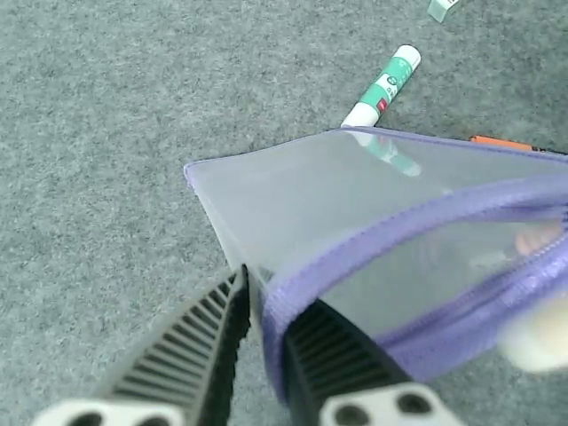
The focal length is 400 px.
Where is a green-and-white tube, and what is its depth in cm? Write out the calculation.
Pixel: (383, 86)
Edge pixels: (373, 83), (393, 98)
Apparent size = √((393 - 373)² + (98 - 83)²) = 25 px
Real size ≈ 1.8 cm
Depth = focal length · real size / apparent size = 400 · 1.8 / 25 = 28.8 cm
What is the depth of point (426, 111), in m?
0.306
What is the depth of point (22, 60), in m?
0.333
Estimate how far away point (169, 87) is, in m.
0.320
